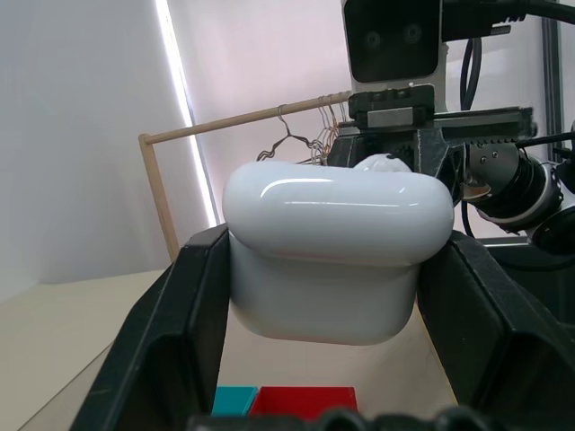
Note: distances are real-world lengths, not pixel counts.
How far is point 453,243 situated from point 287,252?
0.120 feet

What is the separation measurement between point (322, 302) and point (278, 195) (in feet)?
0.106

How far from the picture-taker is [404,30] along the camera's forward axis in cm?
15.2

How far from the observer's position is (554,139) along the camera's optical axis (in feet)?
0.893

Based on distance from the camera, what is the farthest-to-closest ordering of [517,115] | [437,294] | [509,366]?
1. [517,115]
2. [437,294]
3. [509,366]

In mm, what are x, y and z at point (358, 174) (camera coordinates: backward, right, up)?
(-78, 16, 10)

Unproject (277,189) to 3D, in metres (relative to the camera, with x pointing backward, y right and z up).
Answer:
(-0.074, -0.002, 0.006)

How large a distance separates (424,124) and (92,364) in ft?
1.495

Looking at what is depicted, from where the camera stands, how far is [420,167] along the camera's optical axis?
0.421 feet

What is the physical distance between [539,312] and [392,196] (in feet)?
0.110

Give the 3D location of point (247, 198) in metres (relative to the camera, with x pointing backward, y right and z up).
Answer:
(-0.074, -0.008, 0.004)

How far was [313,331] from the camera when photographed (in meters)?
0.093

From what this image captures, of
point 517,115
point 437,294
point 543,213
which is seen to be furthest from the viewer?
point 543,213

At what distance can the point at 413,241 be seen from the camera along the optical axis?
7.3cm

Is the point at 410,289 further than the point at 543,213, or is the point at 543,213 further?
the point at 543,213

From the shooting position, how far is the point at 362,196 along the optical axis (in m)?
0.075

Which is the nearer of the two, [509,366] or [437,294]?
[509,366]

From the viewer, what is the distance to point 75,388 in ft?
1.230

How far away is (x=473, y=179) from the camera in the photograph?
0.264 meters

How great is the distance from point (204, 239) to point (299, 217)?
26 mm

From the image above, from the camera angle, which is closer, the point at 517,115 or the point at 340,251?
the point at 340,251

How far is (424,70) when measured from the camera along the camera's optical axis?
0.156 meters
